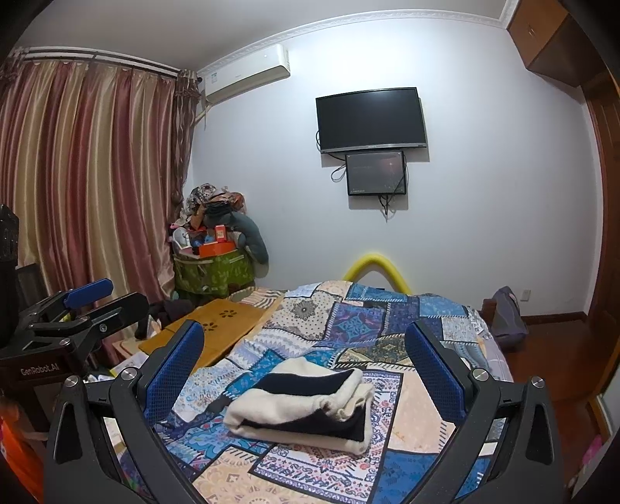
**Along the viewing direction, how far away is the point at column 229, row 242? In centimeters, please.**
approximately 178.7 centimeters

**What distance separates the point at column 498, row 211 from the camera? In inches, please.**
approximately 48.1 inches

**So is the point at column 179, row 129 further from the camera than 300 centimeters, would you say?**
no

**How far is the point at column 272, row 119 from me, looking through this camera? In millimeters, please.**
approximately 1716 millimeters

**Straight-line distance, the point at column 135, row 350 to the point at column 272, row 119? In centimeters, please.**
approximately 187.0 centimeters

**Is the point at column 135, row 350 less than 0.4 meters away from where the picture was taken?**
no

